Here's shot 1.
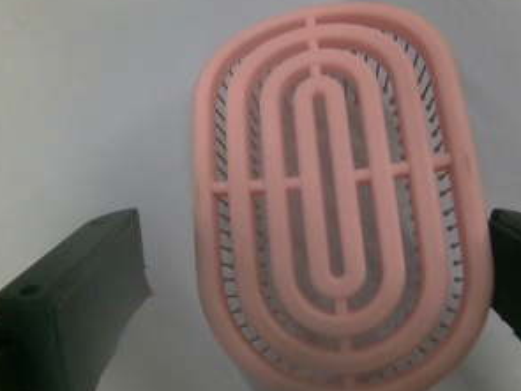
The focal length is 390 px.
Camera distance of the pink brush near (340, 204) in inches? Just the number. 3.9
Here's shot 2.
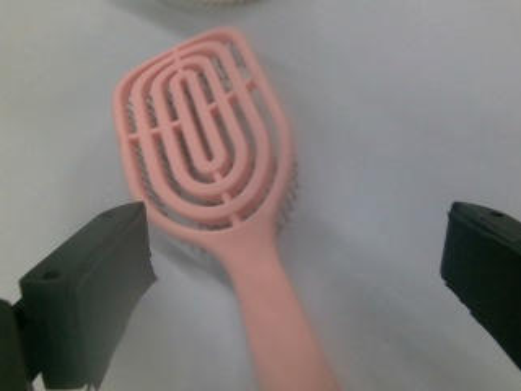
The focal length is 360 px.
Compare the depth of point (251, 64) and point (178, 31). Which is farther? point (178, 31)
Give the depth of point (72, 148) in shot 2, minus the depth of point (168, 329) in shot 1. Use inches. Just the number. 2.9
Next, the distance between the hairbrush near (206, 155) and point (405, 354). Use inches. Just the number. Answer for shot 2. 4.4
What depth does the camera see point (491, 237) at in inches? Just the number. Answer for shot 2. 2.9
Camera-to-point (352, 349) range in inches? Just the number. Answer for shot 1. 3.8
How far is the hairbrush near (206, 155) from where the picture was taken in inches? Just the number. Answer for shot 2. 5.9
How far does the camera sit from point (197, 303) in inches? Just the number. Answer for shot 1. 5.1
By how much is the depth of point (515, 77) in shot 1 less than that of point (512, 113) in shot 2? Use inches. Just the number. 1.5
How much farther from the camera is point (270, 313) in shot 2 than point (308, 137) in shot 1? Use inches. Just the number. 0.8
